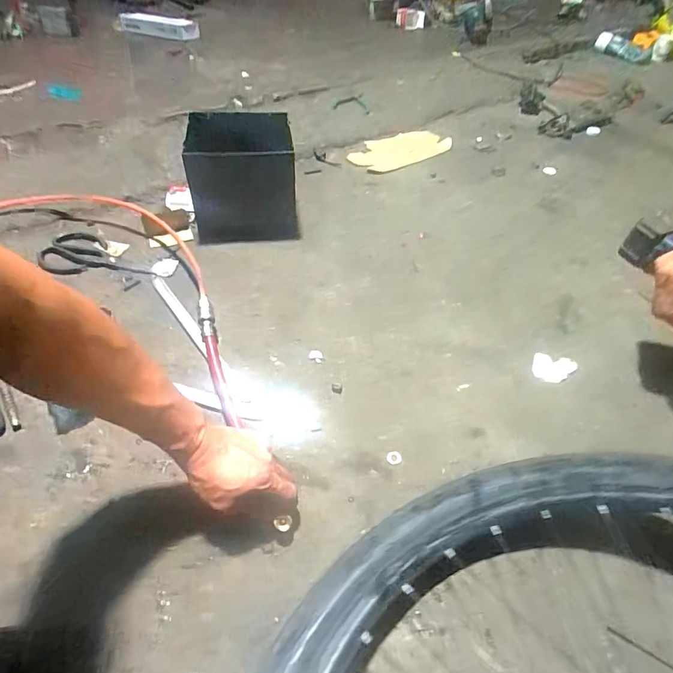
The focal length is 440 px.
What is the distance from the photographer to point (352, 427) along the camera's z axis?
0.559 m

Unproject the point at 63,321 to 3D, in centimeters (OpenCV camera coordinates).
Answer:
(-19.1, -1.1, 30.7)

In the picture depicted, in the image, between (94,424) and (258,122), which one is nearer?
(94,424)

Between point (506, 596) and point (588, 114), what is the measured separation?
1.265m

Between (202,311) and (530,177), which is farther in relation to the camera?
(530,177)

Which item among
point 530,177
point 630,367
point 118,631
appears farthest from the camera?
point 530,177

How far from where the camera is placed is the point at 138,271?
29.13 inches

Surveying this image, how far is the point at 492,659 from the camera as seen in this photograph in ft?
1.354

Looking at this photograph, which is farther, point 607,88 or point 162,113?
point 607,88

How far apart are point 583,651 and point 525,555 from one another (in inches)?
3.58

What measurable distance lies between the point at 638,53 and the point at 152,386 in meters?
1.997

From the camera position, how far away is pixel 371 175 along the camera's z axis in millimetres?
976

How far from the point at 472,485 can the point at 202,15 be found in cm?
237.5

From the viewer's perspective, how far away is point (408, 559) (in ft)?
1.352

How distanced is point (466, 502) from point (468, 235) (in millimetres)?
540

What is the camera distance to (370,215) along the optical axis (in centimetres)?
88.4

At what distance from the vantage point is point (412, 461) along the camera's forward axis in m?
0.532

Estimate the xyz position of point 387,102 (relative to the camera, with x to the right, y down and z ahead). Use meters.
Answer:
(0.140, -0.640, 1.198)

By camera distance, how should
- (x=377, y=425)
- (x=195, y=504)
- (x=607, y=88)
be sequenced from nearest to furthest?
(x=195, y=504), (x=377, y=425), (x=607, y=88)

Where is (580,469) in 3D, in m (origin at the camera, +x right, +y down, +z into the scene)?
(0.256, 0.140, 0.461)

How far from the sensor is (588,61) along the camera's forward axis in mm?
1527

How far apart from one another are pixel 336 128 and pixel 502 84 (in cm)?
61.3

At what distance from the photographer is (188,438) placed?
1.350 feet
